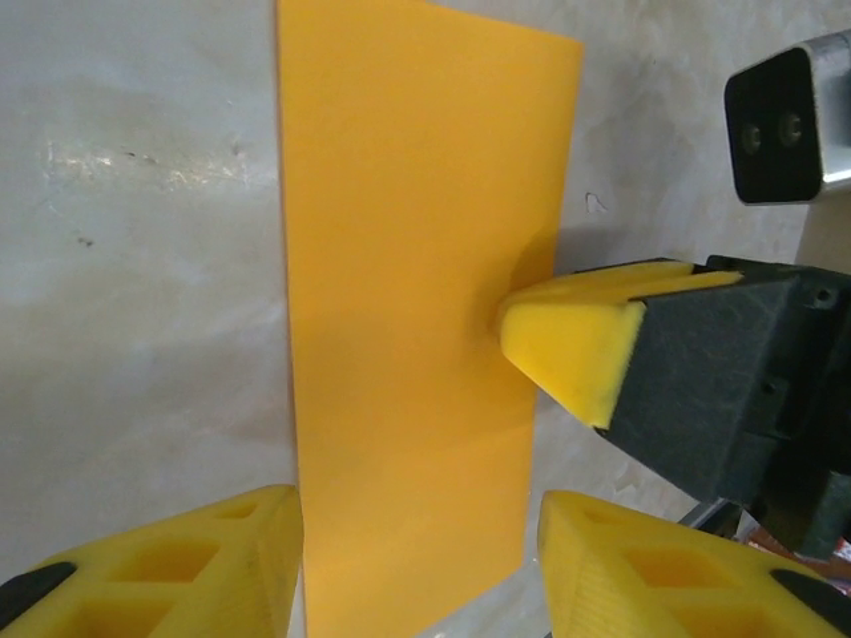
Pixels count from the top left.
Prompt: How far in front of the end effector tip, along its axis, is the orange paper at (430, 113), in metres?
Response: 0.075 m

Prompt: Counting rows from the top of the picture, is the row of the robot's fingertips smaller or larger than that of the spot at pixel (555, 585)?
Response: smaller

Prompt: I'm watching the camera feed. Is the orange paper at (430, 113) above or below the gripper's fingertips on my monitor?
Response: above

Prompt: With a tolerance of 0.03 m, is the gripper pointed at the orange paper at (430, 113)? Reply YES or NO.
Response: NO

